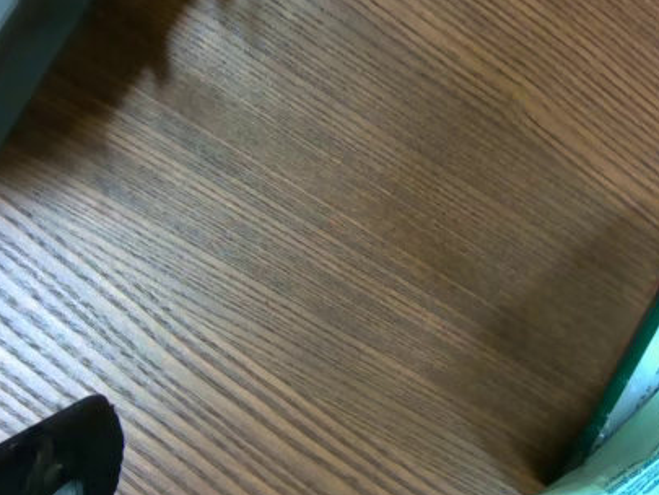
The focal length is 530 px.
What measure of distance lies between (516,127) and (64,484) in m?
0.16

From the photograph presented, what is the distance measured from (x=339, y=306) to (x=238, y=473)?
7.3 cm

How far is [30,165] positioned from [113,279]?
0.157 feet

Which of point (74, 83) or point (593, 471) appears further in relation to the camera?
point (74, 83)

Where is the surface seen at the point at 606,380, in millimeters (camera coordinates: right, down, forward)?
(101, 48, 181)

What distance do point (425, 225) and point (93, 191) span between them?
0.379ft

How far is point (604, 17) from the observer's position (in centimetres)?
16.7

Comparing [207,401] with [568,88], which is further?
[207,401]

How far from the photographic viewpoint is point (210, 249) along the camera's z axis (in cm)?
19.2

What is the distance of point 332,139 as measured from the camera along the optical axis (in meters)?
0.18

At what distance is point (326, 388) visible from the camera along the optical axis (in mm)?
193

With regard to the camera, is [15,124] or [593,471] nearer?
[593,471]

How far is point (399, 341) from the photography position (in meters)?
0.19

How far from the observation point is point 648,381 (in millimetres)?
174

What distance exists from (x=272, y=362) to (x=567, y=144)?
12.9cm

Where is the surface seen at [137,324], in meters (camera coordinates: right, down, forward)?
(-0.067, 0.027, 0.198)

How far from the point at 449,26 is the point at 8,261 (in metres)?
0.17

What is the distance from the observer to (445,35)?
6.84 inches

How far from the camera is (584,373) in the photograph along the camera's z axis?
18.2 cm

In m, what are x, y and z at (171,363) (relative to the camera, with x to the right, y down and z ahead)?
(-0.056, 0.042, 0.198)

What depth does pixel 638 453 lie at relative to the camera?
148mm
